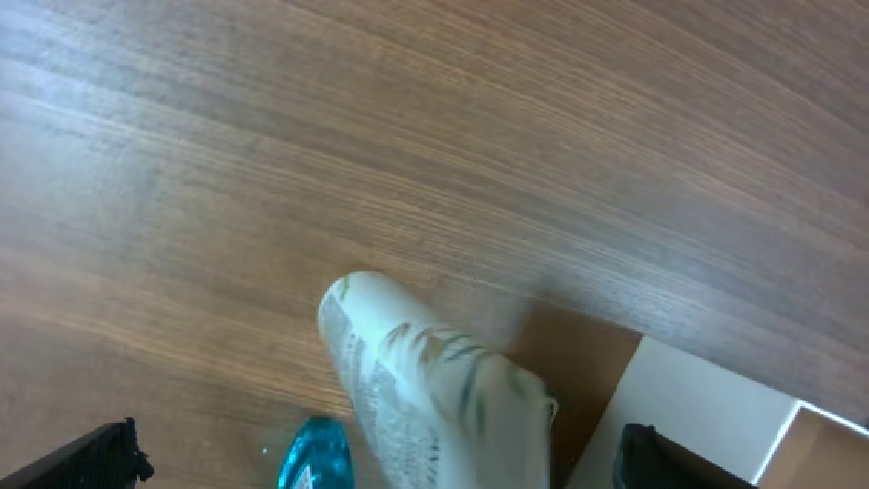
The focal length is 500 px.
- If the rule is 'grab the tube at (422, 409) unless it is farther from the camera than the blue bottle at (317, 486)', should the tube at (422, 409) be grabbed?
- yes
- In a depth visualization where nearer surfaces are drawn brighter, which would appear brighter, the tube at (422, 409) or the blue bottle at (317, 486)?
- the tube
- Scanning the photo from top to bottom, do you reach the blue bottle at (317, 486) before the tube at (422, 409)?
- no
